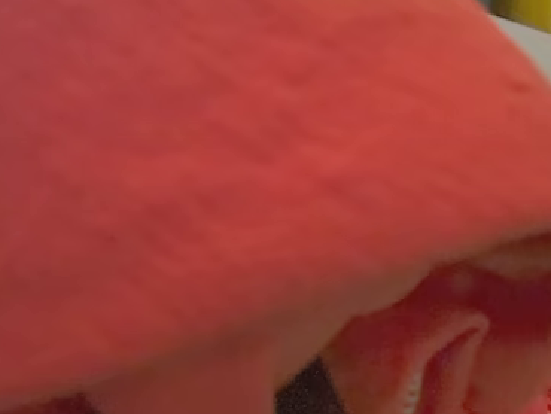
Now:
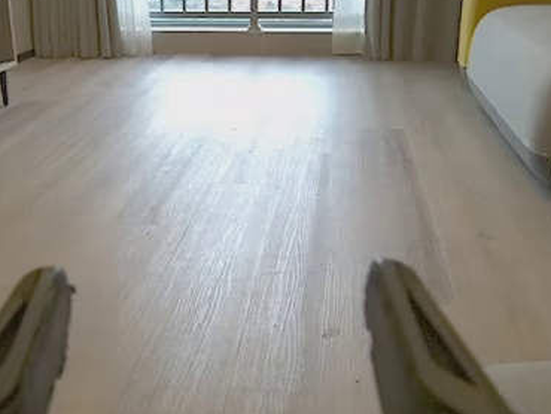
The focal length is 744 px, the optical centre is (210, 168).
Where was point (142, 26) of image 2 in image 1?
out of view
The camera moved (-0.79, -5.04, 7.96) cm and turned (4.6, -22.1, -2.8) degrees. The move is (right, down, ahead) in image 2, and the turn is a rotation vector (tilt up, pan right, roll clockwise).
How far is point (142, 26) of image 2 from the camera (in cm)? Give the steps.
Match in image 1: out of view, so can't triangulate
Depth ≈ 384.3 cm
